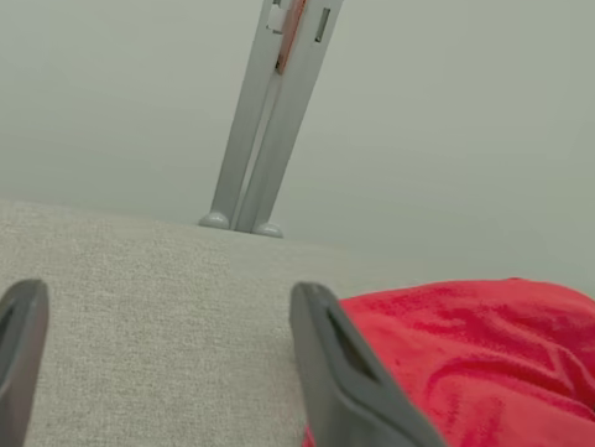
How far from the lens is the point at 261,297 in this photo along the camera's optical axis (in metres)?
0.368

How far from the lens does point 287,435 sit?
0.268 meters

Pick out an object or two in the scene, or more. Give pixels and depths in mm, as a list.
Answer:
- garment [499, 400]: 286 mm
- grey post [288, 29]: 688 mm

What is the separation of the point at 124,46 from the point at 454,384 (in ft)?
1.671

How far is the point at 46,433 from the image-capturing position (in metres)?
0.222

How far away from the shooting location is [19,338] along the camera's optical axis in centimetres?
8.2

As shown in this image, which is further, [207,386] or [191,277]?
[191,277]

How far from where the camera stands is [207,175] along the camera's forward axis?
0.740 meters

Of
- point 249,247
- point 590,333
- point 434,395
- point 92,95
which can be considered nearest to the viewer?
point 434,395

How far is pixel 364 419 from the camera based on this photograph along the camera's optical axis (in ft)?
0.263

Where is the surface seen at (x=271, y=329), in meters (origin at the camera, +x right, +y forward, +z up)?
(-0.014, 0.337, -0.059)

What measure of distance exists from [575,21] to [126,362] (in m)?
0.680

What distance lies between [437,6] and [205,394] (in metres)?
0.570

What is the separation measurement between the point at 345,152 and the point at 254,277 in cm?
40.5

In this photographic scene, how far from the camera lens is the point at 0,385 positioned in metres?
0.073

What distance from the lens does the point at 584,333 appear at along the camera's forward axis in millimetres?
323

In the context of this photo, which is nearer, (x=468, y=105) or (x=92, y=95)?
(x=92, y=95)

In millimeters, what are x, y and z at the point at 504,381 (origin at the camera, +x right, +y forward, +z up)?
(93, 302, -74)
